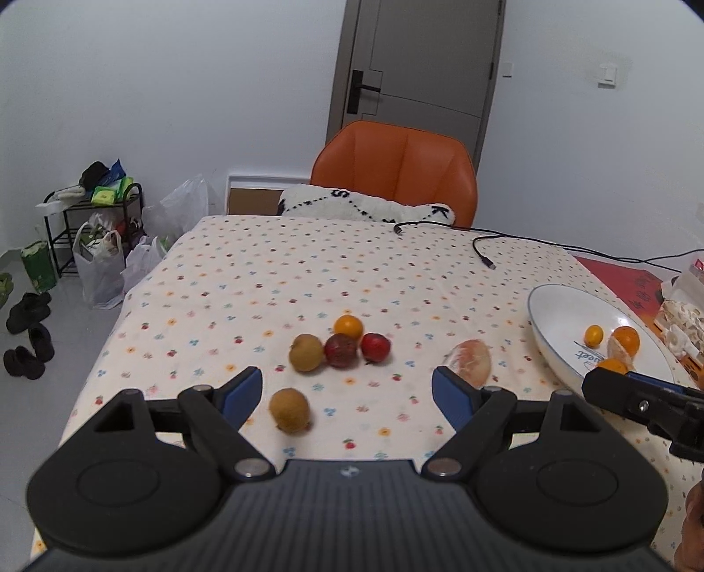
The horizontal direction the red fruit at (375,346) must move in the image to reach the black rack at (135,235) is left.
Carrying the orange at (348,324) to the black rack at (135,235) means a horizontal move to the left in the frame.
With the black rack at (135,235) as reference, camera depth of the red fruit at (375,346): closer.
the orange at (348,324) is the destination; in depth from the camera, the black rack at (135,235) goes closer
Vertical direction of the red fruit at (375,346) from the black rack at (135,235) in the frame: down
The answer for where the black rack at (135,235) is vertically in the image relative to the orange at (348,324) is up.
